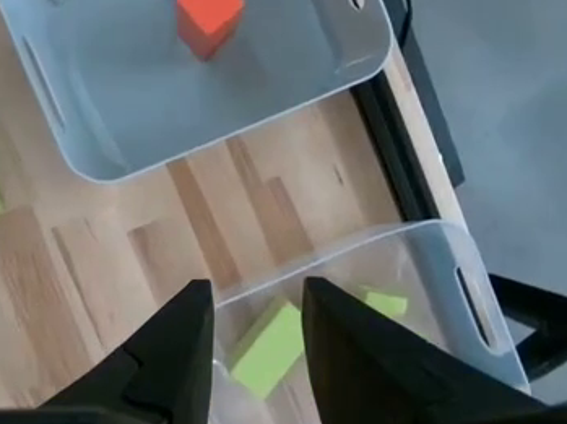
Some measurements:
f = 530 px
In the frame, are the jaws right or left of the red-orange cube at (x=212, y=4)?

right

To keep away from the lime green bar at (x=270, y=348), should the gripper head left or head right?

left

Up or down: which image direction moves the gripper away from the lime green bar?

up

